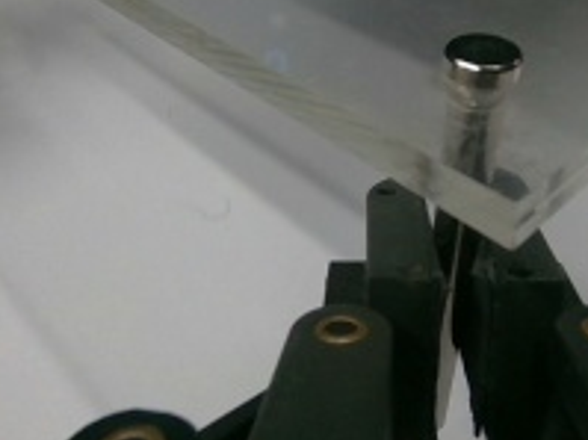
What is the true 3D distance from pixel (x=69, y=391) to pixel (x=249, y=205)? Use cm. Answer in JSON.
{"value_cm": 6.8}
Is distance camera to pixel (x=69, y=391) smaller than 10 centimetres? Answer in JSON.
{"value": false}
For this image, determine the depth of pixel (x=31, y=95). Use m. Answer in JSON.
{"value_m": 0.258}
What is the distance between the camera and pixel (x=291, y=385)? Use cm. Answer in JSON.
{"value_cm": 6.2}
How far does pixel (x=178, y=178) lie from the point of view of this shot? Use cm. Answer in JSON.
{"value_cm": 20.9}
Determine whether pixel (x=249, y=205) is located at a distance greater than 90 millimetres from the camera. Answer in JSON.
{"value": true}
